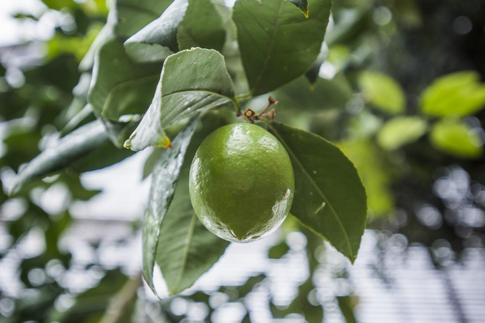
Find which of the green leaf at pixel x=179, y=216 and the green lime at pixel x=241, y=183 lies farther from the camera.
The green leaf

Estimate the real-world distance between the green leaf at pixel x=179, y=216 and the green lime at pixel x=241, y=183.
About 8.8 centimetres

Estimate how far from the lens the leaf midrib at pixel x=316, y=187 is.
About 23.5 centimetres

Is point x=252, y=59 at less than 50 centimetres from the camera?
Yep

